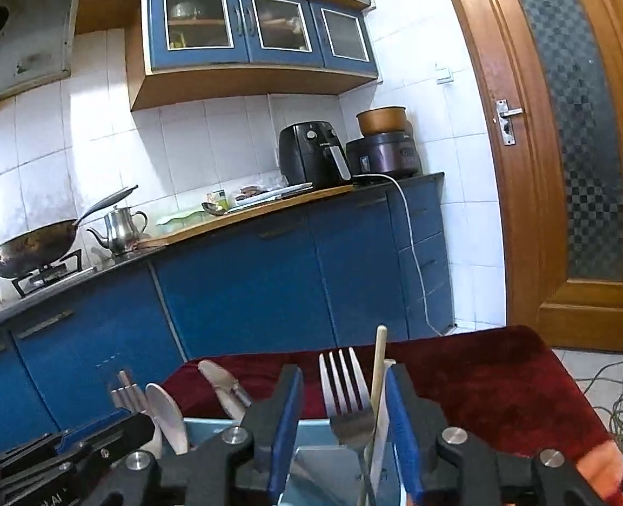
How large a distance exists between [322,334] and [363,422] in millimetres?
863

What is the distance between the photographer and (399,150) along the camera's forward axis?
4.335ft

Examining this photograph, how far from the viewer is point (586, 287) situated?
94.9 centimetres

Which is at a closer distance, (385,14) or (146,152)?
(146,152)

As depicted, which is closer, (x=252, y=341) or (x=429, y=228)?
(x=252, y=341)

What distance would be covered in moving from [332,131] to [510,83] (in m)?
0.726

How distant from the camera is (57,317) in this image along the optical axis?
53.4cm

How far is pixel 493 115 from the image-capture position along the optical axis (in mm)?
1066

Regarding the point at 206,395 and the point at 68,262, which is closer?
the point at 206,395

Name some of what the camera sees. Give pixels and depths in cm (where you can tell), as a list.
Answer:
- knife [227, 385]: 17.4 cm
- wooden chopstick [379, 384]

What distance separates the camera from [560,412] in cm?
21.6

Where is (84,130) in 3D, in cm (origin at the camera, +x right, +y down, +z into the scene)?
(-83.9, -47.0, 95.1)

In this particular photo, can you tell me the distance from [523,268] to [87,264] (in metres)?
1.634

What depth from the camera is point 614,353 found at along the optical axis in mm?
895

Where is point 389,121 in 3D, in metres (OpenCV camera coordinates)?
(0.322, -0.570, 1.316)

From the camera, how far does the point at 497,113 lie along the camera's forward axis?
40.73 inches

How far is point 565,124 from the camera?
86.8cm

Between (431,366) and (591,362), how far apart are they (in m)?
1.146
